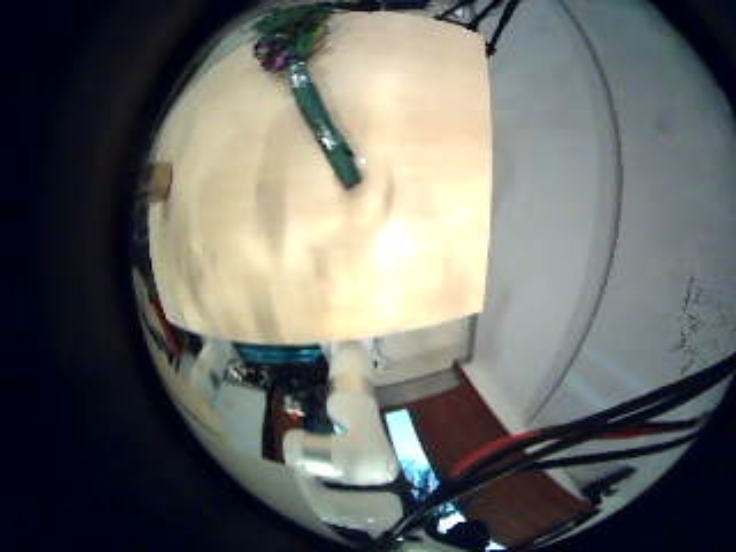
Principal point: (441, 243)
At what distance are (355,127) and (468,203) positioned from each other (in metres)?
0.267

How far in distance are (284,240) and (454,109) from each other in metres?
0.416

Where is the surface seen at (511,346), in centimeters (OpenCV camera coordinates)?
(45.2, 67.0, 96.9)

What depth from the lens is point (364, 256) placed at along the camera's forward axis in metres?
0.302

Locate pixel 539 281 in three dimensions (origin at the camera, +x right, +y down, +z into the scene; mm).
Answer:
(488, 194, 784)

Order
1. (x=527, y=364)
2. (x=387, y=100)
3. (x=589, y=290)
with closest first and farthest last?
1. (x=387, y=100)
2. (x=589, y=290)
3. (x=527, y=364)

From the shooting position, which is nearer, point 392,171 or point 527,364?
point 392,171

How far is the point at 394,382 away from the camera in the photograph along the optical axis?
128.5cm

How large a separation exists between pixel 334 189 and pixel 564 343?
40.87 inches

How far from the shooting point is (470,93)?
1.009ft

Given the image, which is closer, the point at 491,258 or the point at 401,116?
the point at 401,116

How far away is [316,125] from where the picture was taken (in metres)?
0.187

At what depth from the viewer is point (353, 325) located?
317mm

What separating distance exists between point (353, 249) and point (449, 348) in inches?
57.14

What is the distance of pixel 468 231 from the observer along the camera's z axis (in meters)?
0.383

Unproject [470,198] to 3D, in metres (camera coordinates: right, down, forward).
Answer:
(0.062, -0.096, 0.367)

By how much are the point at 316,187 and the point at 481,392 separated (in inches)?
65.16

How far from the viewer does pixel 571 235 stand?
61.8cm

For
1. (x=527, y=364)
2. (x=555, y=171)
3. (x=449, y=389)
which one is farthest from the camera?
(x=449, y=389)

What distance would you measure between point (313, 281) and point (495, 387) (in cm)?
154.5

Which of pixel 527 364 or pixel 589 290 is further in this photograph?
pixel 527 364

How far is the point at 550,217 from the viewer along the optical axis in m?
0.700

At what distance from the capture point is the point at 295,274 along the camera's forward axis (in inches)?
9.98
